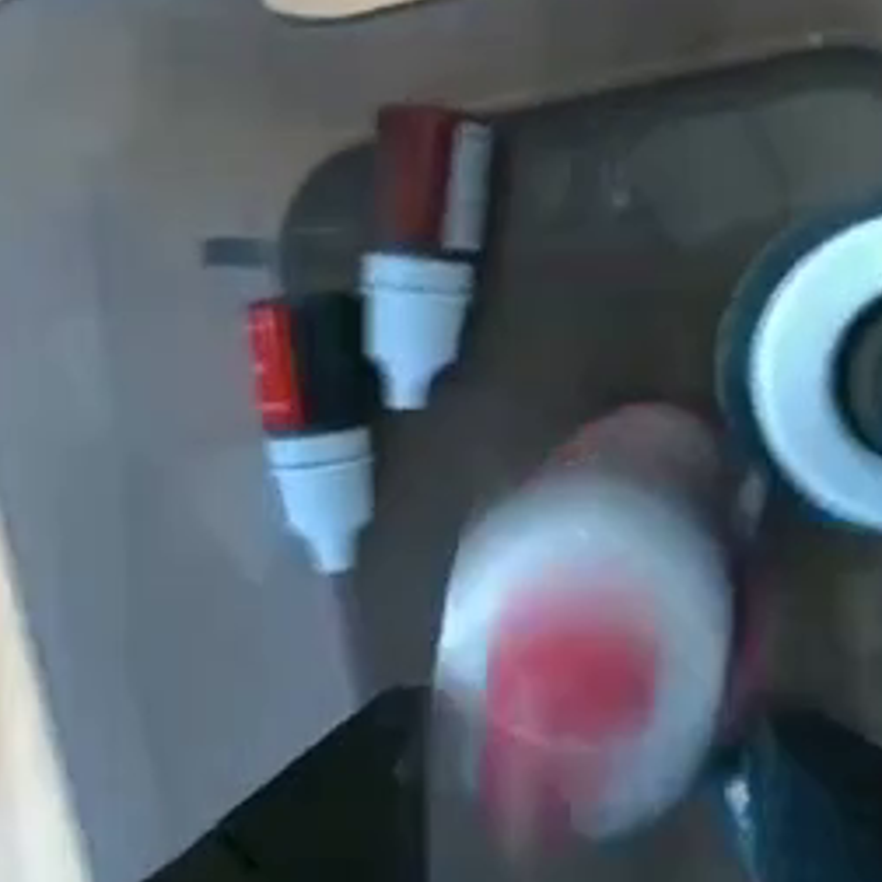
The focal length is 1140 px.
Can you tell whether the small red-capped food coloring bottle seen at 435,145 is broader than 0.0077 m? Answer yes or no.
yes
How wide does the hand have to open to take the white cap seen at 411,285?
0.016 m
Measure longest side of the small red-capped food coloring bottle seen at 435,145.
0.048 m
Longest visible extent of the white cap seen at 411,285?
0.026 m
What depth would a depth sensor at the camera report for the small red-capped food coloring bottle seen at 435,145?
0.180 m
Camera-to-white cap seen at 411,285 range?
0.184 m
